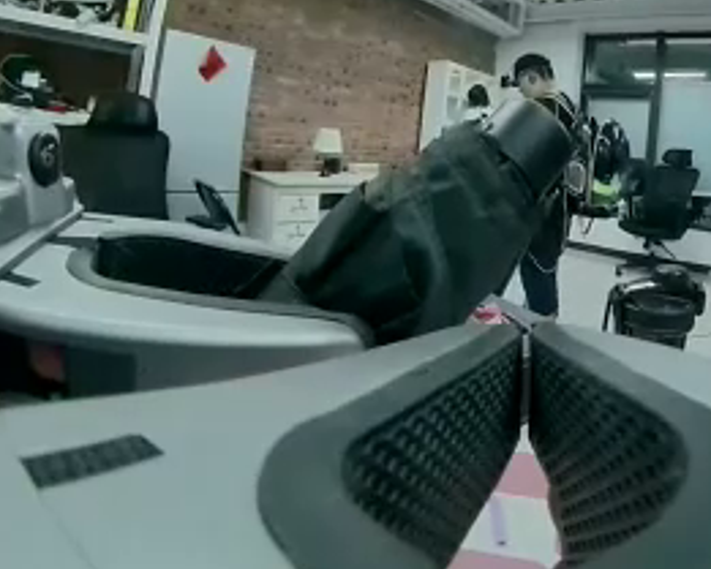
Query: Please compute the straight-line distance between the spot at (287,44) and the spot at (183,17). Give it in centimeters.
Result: roughly 83.0 cm
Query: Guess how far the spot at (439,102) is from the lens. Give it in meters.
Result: roughly 3.889 m
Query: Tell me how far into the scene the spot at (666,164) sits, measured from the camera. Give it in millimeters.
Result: roughly 3025 mm
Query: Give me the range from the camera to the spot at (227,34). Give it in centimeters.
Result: roughly 276.4 cm
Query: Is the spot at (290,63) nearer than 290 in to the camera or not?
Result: yes
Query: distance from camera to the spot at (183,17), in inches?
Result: roughly 100.4 in
